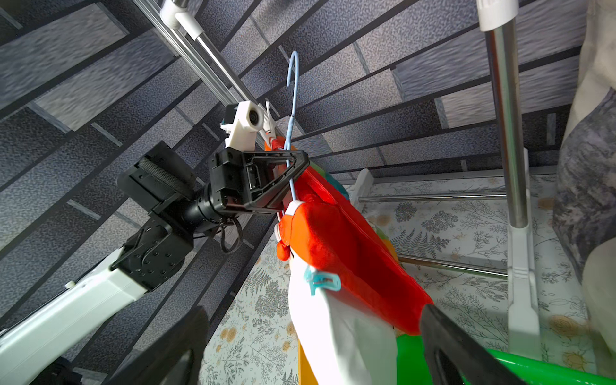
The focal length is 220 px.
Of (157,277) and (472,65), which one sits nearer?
(157,277)

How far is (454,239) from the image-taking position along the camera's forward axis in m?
0.46

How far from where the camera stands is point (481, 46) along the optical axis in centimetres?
38.0

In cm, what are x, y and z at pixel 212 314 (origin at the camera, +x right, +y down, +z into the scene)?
(-35.1, 40.2, 76.8)

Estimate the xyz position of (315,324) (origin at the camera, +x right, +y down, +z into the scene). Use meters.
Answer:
(0.005, 0.116, 0.206)

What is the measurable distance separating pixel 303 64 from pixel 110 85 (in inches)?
20.76

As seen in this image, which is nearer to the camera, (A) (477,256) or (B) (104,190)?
(A) (477,256)

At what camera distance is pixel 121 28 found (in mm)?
603

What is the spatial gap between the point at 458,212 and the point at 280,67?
0.58 meters

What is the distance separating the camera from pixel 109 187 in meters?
0.58

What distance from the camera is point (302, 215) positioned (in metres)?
0.23

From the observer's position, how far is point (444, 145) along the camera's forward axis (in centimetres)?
55.1

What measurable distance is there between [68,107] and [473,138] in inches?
38.72

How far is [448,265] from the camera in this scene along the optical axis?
1.370 ft

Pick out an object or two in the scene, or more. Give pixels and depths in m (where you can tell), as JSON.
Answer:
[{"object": "hanger", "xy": [294, 96]}, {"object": "teal peg", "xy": [321, 281], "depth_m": 0.215}]

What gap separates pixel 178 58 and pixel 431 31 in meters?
0.73

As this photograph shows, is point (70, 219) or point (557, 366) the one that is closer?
point (557, 366)

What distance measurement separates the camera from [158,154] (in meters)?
0.26
